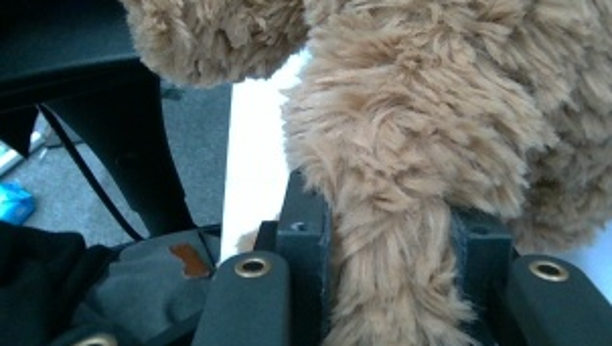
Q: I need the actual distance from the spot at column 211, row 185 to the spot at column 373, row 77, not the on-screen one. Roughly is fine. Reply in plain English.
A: The Euclidean distance from the spot at column 211, row 185 to the spot at column 373, row 77 measures 1065 mm.
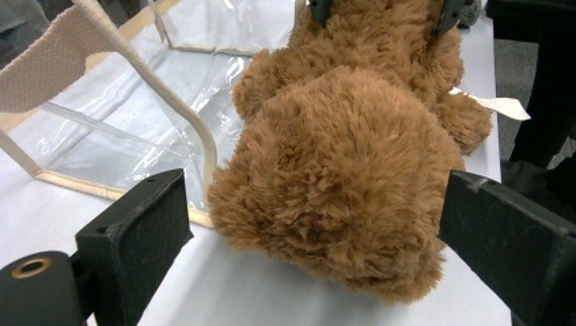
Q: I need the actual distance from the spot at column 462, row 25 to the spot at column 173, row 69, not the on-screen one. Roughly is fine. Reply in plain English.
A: The Euclidean distance from the spot at column 462, row 25 to the spot at column 173, row 69 measures 401 mm.
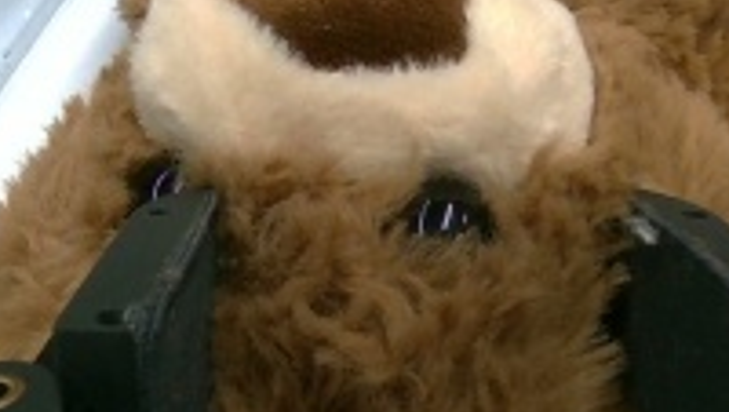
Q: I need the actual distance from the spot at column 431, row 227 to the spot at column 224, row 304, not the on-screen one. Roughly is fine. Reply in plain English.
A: The Euclidean distance from the spot at column 431, row 227 to the spot at column 224, row 304 measures 28 mm.
